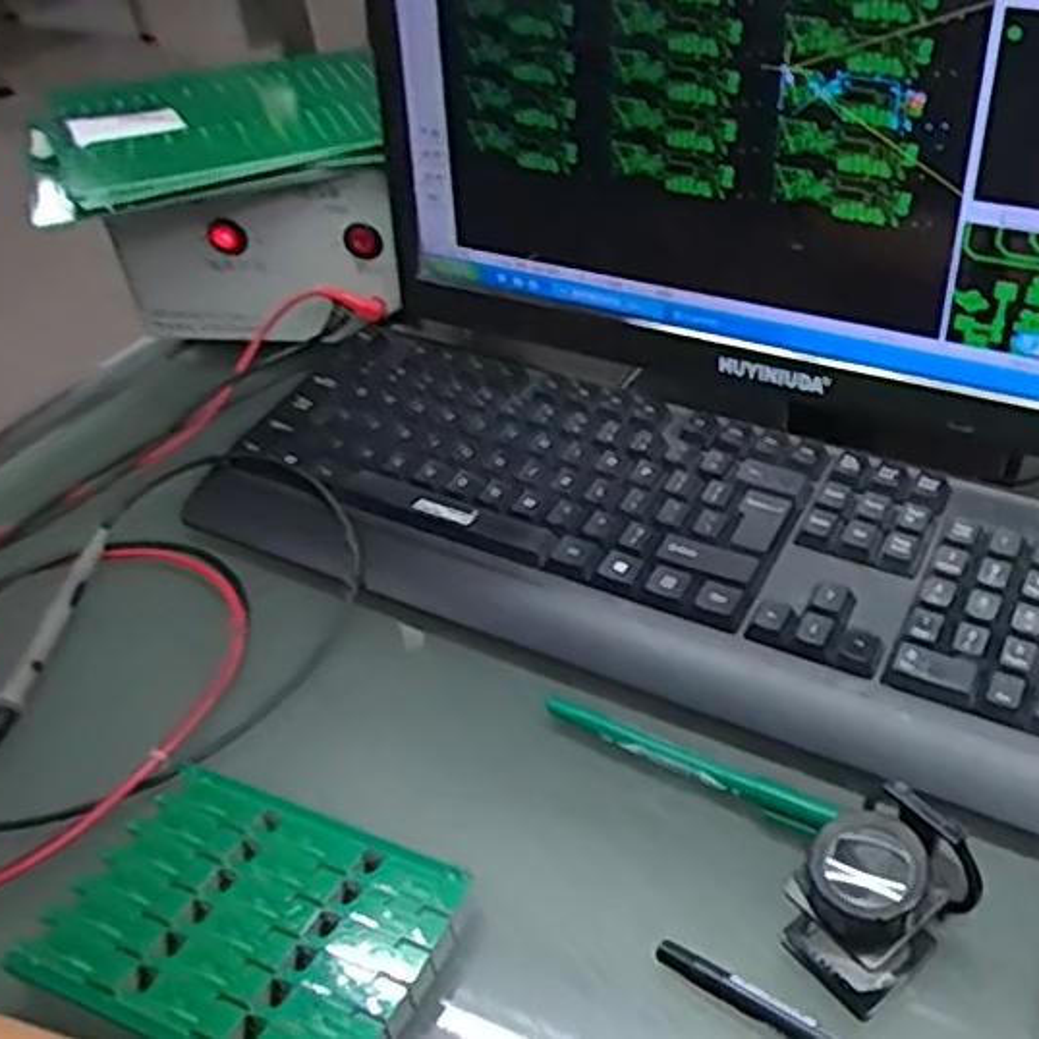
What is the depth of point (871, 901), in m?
0.34
